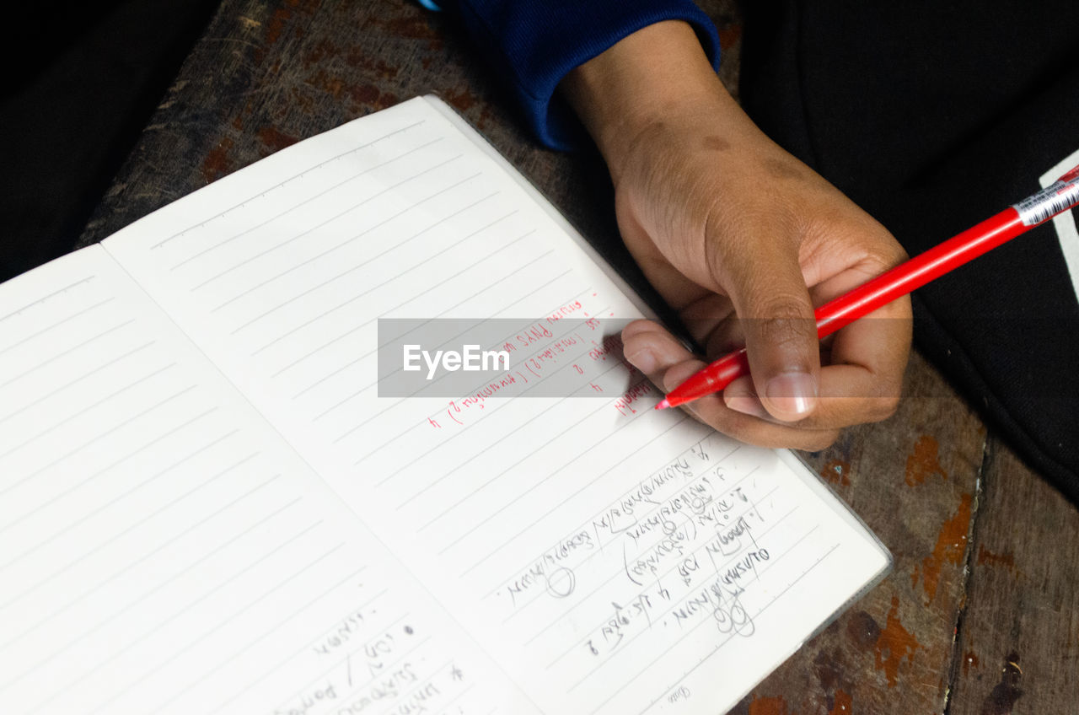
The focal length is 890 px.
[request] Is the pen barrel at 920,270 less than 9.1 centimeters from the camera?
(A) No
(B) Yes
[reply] A
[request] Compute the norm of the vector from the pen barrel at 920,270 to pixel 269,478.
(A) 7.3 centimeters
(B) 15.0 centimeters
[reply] B
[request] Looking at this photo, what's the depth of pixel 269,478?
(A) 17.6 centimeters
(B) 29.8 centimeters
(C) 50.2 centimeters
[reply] A
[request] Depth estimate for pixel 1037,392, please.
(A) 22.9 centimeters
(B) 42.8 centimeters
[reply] A
